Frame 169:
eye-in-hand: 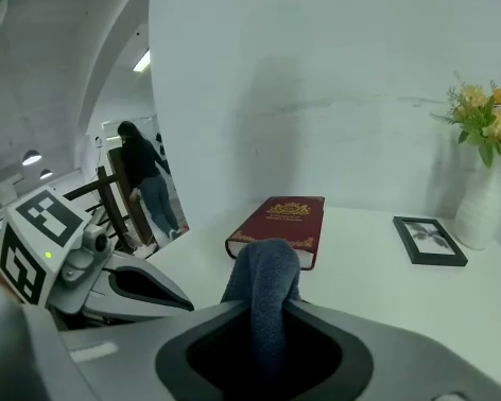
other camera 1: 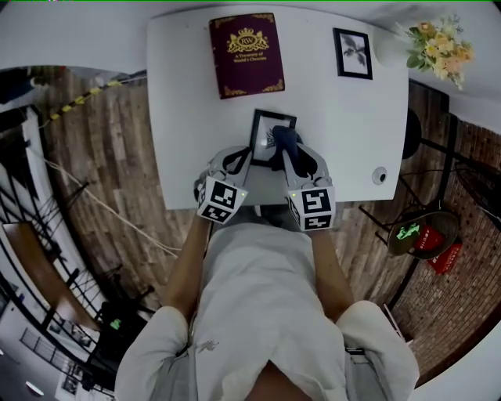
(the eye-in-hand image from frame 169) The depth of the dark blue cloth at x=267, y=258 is 10.6 centimeters.
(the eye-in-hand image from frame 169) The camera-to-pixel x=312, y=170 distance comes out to 43.1 centimeters.
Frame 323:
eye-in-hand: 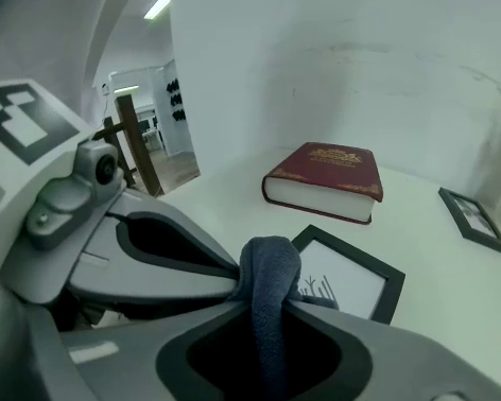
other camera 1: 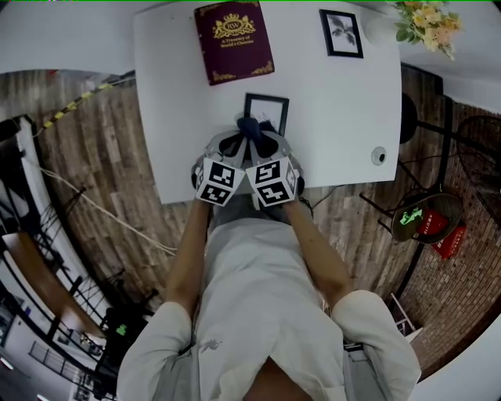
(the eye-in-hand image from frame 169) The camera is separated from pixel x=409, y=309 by 11.1 centimeters.
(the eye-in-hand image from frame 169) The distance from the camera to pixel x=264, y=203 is 41.2 centimeters.
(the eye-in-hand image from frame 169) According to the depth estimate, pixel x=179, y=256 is 33.4 centimeters from the camera.
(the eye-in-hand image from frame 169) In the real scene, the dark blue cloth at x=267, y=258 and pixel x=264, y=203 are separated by 30.9 centimeters, point to point.
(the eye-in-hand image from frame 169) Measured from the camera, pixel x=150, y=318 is 10.8 centimeters away.
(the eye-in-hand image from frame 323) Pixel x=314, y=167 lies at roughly 22.9 centimeters from the camera.
